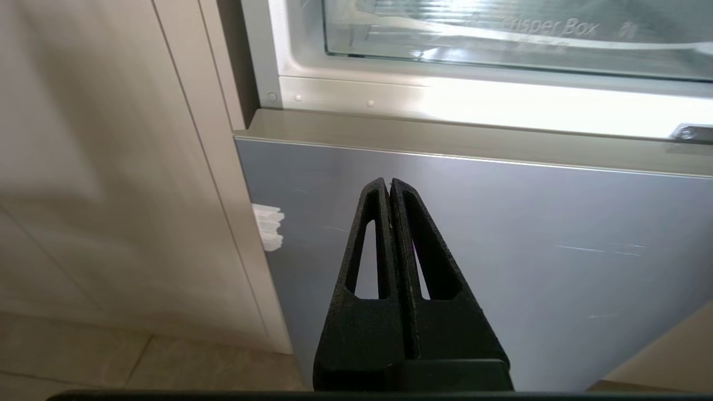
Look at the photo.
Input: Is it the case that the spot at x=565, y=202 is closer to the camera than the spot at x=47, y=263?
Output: Yep.
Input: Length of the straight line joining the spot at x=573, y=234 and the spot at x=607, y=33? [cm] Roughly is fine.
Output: 22cm.
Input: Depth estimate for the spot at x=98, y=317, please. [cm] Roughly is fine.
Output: 97cm.
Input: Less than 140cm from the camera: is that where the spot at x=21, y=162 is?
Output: Yep.
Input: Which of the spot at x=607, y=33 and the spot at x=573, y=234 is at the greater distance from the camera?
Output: The spot at x=573, y=234.
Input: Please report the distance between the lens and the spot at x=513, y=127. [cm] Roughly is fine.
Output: 41cm.
